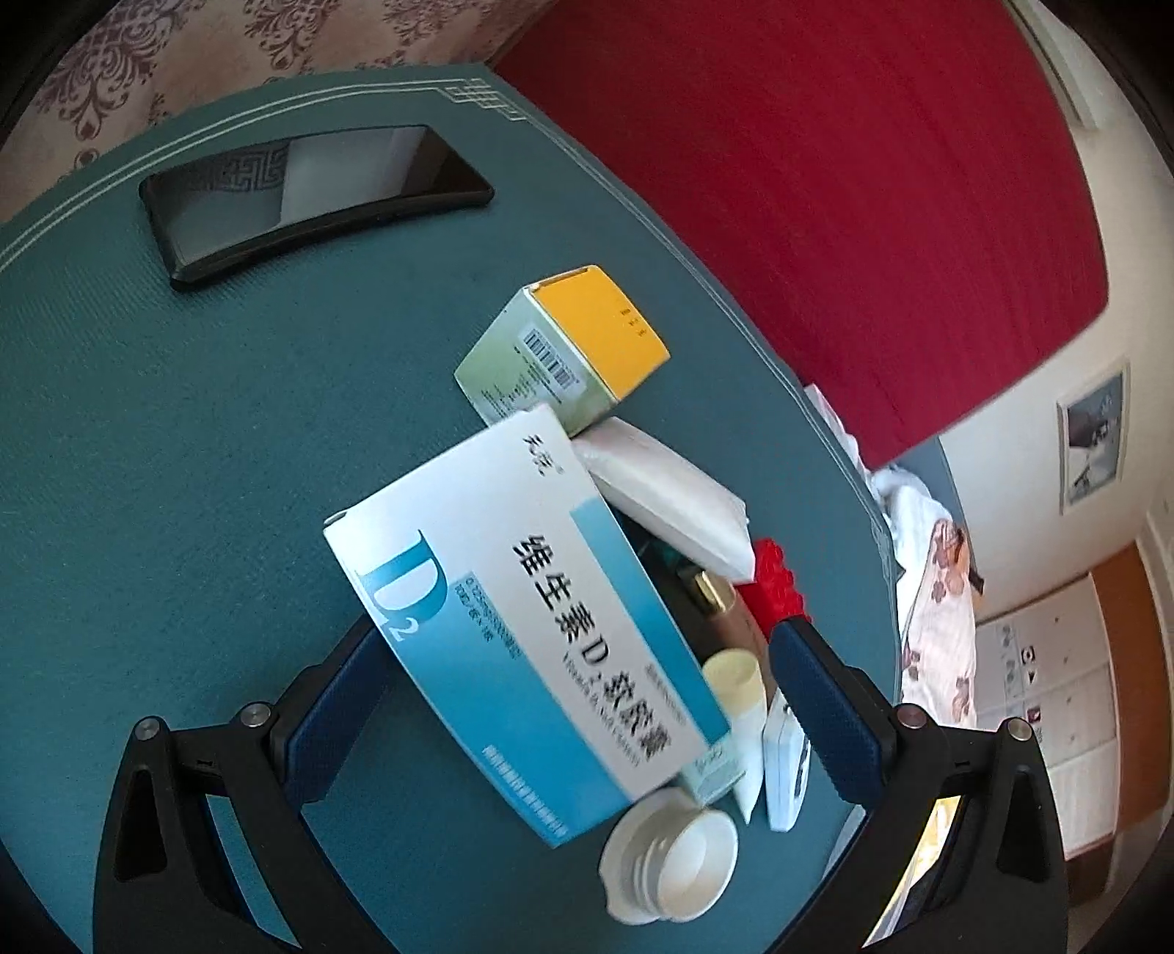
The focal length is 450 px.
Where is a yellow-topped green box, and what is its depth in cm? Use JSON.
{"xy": [566, 346], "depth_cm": 12.3}
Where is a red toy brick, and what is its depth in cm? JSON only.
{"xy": [778, 588], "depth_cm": 21.6}
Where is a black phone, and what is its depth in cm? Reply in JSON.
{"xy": [309, 199], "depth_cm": 12.8}
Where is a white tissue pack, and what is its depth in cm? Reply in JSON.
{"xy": [668, 500], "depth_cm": 14.3}
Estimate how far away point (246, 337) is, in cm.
10.9
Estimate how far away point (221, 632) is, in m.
0.08
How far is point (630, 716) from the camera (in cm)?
10.2
